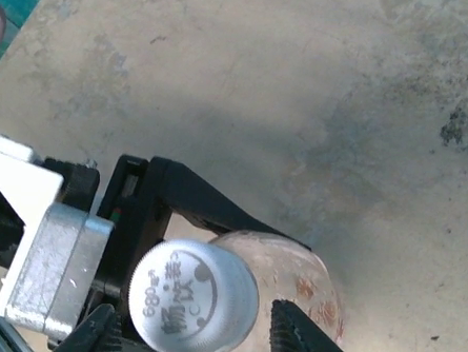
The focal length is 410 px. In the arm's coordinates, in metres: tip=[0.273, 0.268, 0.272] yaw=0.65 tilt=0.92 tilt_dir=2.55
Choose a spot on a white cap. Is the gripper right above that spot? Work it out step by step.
White cap: pixel (191, 296)
Where the gripper would land: (211, 325)
Offset right in the picture ≈ -0.004 m
Offset up in the picture ≈ 0.007 m
Picture right, in the arm's axes = (cos(yaw), sin(yaw)) = (cos(0.65), sin(0.65)) = (0.796, 0.605)
Picture up, in the arm's axes = (-sin(yaw), cos(yaw)) = (-0.605, 0.796)
Move = offset right × picture right + offset up × picture up = -0.004 × (0.796, 0.605) + 0.007 × (-0.605, 0.796) = (-0.007, 0.003) m
New position = tip + move = (0.273, 0.268) + (-0.007, 0.003) = (0.266, 0.271) m
Distance to move = √((-0.007)² + 0.003²) = 0.008 m
Lined up (within 0.02 m)? 0.008 < 0.02, so yes
